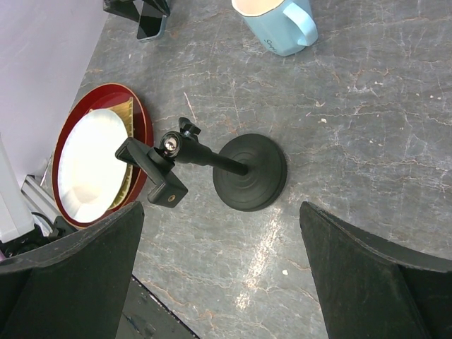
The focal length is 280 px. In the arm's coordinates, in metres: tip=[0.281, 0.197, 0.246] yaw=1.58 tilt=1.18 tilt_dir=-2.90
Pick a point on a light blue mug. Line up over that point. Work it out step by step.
Light blue mug: at (283, 24)
Where the gripper would land: (316, 226)
Error right in the picture ≈ 0.003 m
Error up in the picture ≈ 0.230 m
Picture right, in the arm's axes = (cos(yaw), sin(yaw)) = (cos(1.58), sin(1.58)) = (-0.009, 1.000)
Picture up, in the arm's axes = (-sin(yaw), cos(yaw)) = (-1.000, -0.009)
Move = error right * picture right + error up * picture up = 0.003 * (-0.009, 1.000) + 0.230 * (-1.000, -0.009) = (-0.230, 0.001) m
Target = tip + move = (0.281, 0.197) + (-0.230, 0.001) = (0.051, 0.198) m
Length of the move = sqrt((-0.230)^2 + 0.001^2) = 0.230 m
Lined up before moving (within 0.02 m)? 0.230 >= 0.02, so no
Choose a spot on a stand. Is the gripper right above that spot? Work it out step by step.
Stand: at (250, 166)
Where the gripper would land: (316, 226)
Error right in the picture ≈ -0.078 m
Error up in the picture ≈ 0.085 m
Picture right, in the arm's axes = (cos(yaw), sin(yaw)) = (cos(1.58), sin(1.58)) = (-0.009, 1.000)
Picture up, in the arm's axes = (-sin(yaw), cos(yaw)) = (-1.000, -0.009)
Move = error right * picture right + error up * picture up = -0.078 * (-0.009, 1.000) + 0.085 * (-1.000, -0.009) = (-0.084, -0.079) m
Target = tip + move = (0.281, 0.197) + (-0.084, -0.079) = (0.197, 0.118) m
Length of the move = sqrt((-0.084)^2 + (-0.079)^2) = 0.115 m
Lined up (within 0.02 m)? 0.115 >= 0.02, so no
